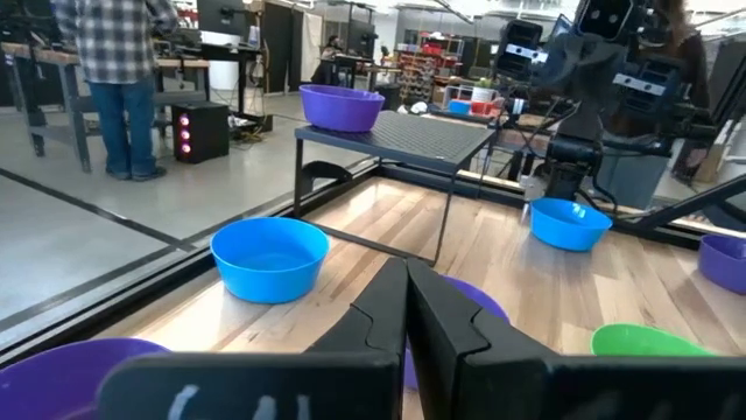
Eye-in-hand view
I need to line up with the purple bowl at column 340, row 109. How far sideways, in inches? From here, 2 inches to the left.
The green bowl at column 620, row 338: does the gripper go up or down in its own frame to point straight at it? Move down.
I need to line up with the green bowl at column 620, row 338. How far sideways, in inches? From here, 8 inches to the right.
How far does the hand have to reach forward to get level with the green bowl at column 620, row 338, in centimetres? 17 centimetres along the approach axis.
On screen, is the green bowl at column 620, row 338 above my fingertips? No.
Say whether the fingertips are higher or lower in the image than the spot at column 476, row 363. The fingertips are higher in the image.
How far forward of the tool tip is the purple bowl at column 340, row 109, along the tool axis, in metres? Something like 0.39 metres.
